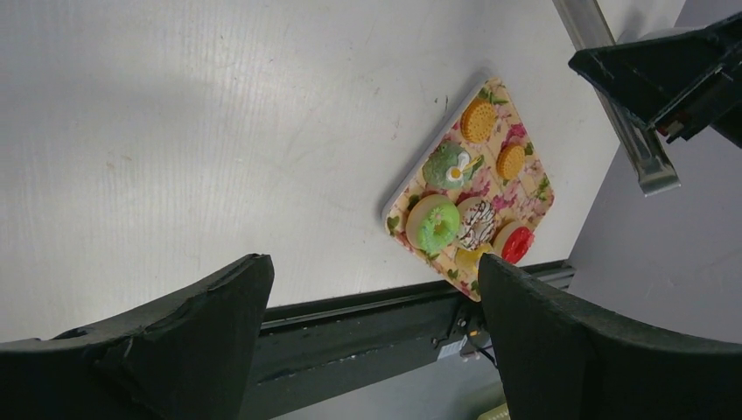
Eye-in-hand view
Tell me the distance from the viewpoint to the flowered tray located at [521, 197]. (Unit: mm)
Looks like 575mm.

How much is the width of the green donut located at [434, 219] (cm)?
I'd put it at 7cm.

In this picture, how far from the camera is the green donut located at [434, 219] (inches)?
It's about 17in away.

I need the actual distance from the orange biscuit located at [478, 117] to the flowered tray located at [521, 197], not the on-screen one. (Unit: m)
0.20m or so.

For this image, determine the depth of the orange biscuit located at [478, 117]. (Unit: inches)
Roughly 17in.

